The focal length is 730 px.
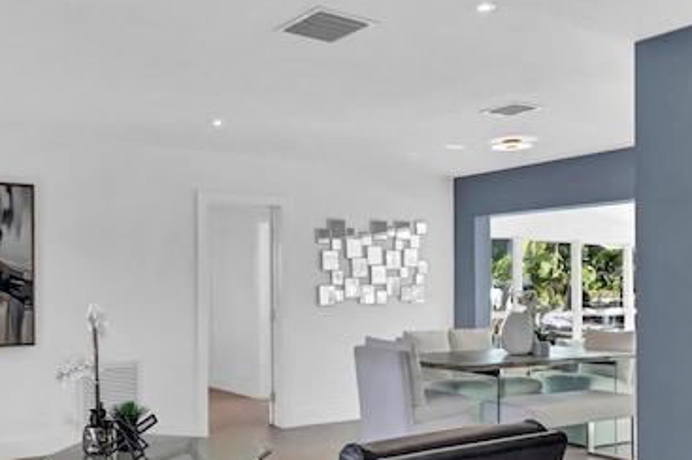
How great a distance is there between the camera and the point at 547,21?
354 centimetres

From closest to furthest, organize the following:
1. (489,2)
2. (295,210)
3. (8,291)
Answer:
(489,2), (8,291), (295,210)

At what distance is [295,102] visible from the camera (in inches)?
190

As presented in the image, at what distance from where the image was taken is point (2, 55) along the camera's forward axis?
142 inches

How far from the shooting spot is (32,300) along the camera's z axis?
17.4 feet

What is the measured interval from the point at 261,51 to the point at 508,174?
4.51 meters

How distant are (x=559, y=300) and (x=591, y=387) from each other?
5.00m

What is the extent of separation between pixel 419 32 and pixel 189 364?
3.66 meters

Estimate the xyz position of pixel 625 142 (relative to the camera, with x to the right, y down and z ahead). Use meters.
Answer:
(2.30, -0.72, 6.56)

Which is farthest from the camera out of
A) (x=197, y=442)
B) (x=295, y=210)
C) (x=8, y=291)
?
(x=295, y=210)

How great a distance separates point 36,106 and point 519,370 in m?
3.72

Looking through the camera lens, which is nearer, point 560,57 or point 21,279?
point 560,57

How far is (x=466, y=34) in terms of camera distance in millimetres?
3657

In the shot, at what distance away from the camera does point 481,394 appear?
5154mm

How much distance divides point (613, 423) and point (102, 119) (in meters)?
4.52

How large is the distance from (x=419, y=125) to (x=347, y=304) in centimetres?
234

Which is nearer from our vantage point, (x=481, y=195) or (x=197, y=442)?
(x=197, y=442)

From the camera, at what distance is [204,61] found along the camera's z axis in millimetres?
3885

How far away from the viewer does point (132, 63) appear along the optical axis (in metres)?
3.84

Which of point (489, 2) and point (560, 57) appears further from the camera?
point (560, 57)

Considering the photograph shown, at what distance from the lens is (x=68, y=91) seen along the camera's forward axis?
432 centimetres

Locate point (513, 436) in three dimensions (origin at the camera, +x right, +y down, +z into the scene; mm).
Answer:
(431, 539, 1939)

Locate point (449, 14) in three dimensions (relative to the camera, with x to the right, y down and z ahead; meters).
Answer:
(0.44, -0.94, 3.37)
